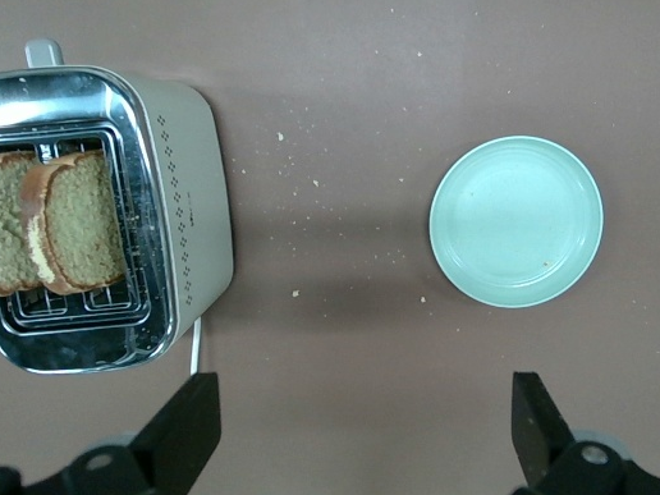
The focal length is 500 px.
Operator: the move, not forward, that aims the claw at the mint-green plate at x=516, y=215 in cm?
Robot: Just 14.5 centimeters to the right and 0.2 centimeters up.
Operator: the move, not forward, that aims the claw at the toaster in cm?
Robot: Just 25.1 centimeters to the left and 10.8 centimeters up.
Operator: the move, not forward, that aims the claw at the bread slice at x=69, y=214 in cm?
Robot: Just 23.2 centimeters to the left and 3.1 centimeters up.
